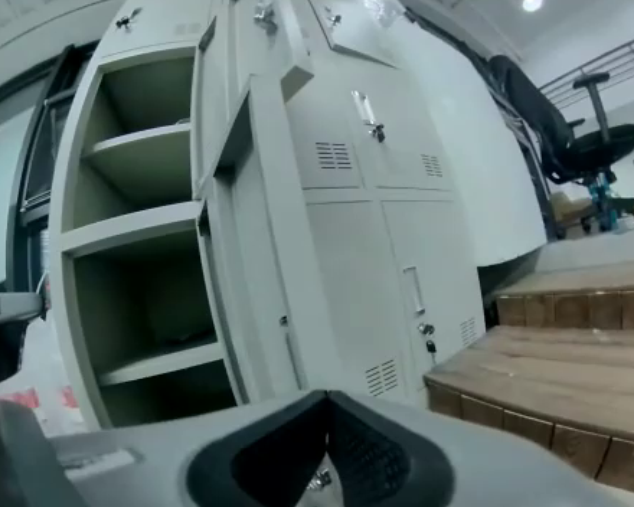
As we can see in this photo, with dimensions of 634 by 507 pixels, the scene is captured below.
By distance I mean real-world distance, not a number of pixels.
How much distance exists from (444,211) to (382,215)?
0.211m

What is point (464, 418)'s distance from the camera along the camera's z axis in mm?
282

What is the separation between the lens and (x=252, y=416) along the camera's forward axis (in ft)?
0.227

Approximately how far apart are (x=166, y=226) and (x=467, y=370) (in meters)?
0.619

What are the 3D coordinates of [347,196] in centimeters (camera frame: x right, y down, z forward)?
(5.9, -11.1, 41.6)

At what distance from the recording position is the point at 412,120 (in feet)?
1.800

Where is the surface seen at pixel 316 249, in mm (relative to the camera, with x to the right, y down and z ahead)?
(-1, -6, 373)

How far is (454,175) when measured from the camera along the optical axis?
22.03 inches

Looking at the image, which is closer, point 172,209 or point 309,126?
point 172,209

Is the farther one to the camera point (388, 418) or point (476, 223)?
point (476, 223)

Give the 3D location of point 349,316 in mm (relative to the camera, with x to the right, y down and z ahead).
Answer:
(57, 110, 367)

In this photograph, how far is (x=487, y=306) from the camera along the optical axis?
0.558m

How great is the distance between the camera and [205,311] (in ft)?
1.967

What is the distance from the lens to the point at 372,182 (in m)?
0.445

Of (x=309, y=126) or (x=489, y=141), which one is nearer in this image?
(x=309, y=126)

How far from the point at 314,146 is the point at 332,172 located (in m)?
0.064

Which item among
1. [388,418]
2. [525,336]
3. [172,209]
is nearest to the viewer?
[388,418]

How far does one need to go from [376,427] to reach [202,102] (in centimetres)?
52.3

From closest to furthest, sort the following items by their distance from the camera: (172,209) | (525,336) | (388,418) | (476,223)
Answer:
(388,418) < (172,209) < (525,336) < (476,223)

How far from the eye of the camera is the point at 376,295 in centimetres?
39.3

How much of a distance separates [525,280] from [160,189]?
1212mm

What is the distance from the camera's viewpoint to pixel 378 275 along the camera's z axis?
1.320 ft

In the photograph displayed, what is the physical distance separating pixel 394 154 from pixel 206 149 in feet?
1.316
